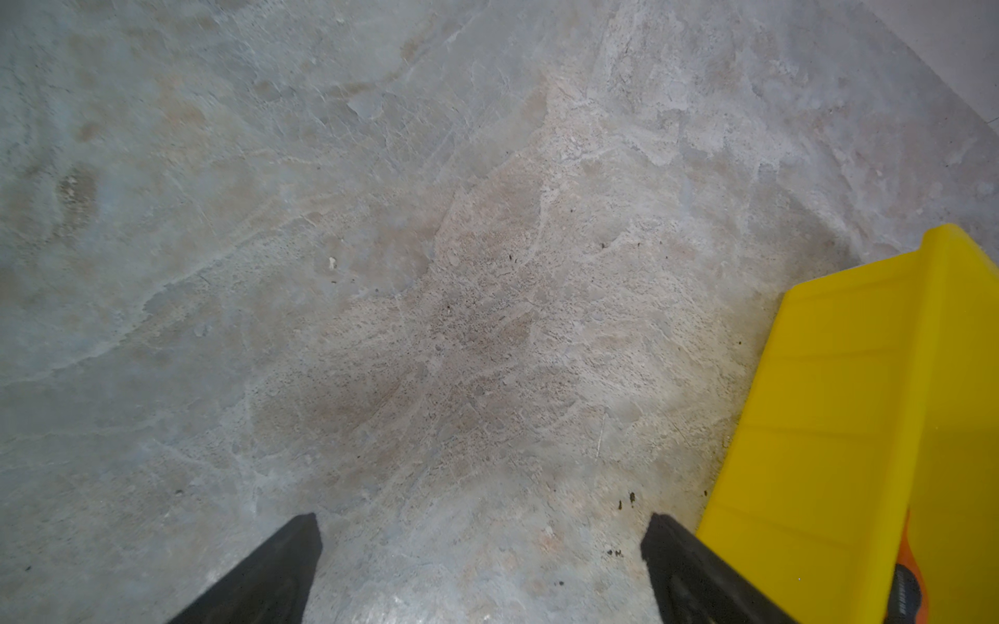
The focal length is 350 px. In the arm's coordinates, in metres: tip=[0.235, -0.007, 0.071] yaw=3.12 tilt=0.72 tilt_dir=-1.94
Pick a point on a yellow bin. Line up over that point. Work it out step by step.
Yellow bin: pixel (865, 438)
Where the gripper would land: (443, 477)
Offset right in the picture ≈ 0.163 m
Offset up in the picture ≈ 0.017 m
Picture right, in the arm's axes = (cos(yaw), sin(yaw)) = (cos(3.12), sin(3.12)) = (-1.000, 0.022)
Picture up, in the arm's axes = (-sin(yaw), cos(yaw)) = (-0.022, -1.000)
Move = offset right · picture right + offset up · picture up = 0.163 · (-1.000, 0.022) + 0.017 · (-0.022, -1.000) = (-0.163, -0.013) m
Target = tip + move = (0.235, -0.007) + (-0.163, -0.013) = (0.072, -0.020) m
Distance to move = √((-0.163)² + (-0.013)²) = 0.164 m
Lined up already (within 0.02 m)? 0.164 ≥ 0.02, so no
